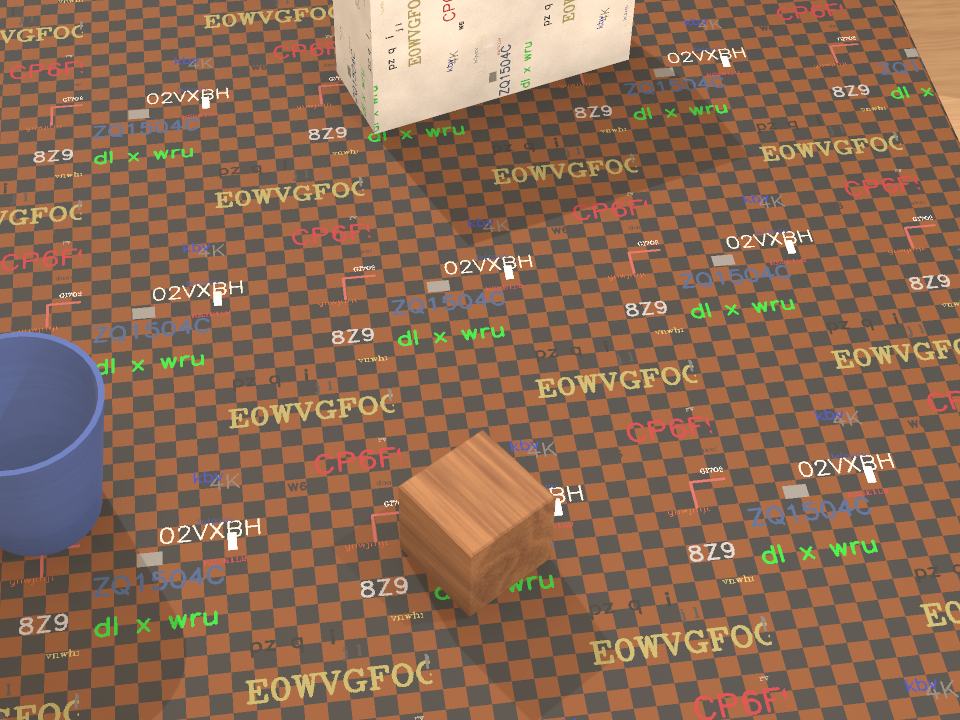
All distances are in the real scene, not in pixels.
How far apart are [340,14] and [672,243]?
0.24m

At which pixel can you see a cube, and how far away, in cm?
(476, 522), 82.4 cm

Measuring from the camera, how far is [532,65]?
1086mm

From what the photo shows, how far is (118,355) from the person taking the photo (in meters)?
0.95

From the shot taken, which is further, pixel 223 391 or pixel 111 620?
pixel 223 391

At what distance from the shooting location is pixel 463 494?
834mm

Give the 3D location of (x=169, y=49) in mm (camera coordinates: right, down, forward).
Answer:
(-196, -196, 1118)

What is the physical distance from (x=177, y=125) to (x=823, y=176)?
38.9 cm

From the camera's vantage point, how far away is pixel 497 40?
105.8 centimetres

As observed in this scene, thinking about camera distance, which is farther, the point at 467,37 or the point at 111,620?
the point at 467,37

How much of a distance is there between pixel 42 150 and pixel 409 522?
36.8 centimetres

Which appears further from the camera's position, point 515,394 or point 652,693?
point 515,394

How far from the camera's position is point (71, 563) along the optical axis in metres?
0.87

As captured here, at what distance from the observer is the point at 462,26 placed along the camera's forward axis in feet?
3.40

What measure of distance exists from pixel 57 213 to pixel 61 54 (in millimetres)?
141

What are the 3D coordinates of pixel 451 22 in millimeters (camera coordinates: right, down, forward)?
(-17, -196, 1031)

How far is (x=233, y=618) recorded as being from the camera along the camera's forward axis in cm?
85.0

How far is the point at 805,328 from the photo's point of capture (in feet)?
3.20
